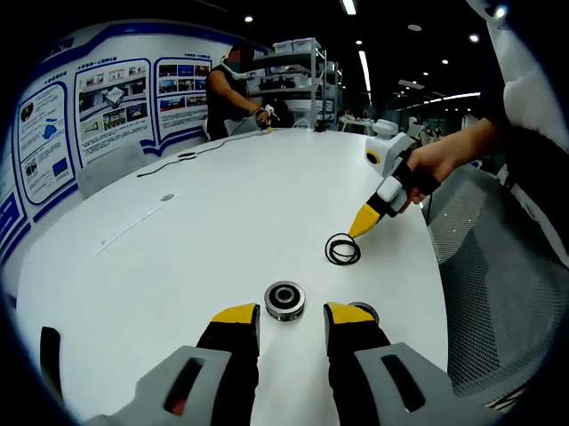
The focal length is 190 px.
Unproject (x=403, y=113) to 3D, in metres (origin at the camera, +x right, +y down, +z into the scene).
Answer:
(3.432, -3.151, 4.258)

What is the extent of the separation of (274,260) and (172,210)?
0.28m

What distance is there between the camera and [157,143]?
64.22 inches

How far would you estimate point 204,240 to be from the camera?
0.924 ft

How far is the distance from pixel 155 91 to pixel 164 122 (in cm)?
41.7

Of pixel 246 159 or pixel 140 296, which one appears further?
pixel 246 159

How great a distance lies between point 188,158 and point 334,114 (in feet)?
10.98

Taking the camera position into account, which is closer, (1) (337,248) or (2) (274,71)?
(1) (337,248)

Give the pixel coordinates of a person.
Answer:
[236, 89]

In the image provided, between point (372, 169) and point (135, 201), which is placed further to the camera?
point (372, 169)

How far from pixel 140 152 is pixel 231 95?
755 millimetres

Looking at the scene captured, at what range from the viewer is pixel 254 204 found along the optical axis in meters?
0.38

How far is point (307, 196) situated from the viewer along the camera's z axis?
0.41 metres

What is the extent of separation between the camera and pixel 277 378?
0.12m

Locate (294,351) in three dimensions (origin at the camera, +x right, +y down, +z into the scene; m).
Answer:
(0.005, 0.124, 0.144)

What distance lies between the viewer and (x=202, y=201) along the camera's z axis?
1.295 ft

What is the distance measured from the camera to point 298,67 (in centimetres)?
269.8

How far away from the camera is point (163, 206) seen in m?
0.38
